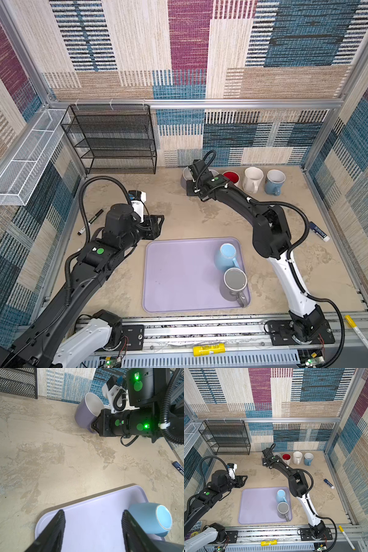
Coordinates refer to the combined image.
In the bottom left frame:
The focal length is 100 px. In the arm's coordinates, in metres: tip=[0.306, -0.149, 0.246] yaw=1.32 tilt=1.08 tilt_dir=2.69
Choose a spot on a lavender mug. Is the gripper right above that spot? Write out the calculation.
Lavender mug: pixel (87, 414)
Where the gripper would land: (62, 525)
Offset right in the picture ~ 0.020 m
Offset up in the picture ~ 0.285 m
Picture right, in the arm's axes = (cos(yaw), sin(yaw)) = (cos(1.32), sin(1.32)) = (0.248, 0.969)
Picture up, in the arm's axes = (-sin(yaw), cos(yaw)) = (-0.969, 0.248)
Move = offset right * picture right + offset up * picture up = 0.020 * (0.248, 0.969) + 0.285 * (-0.969, 0.248) = (-0.271, 0.090) m
New position = tip + move = (0.306, -0.149) + (-0.271, 0.090) = (0.035, -0.059) m
Length of the move = sqrt((-0.271)**2 + 0.090**2) = 0.286 m
Lined up (within 0.02 m)? 0.286 >= 0.02, so no
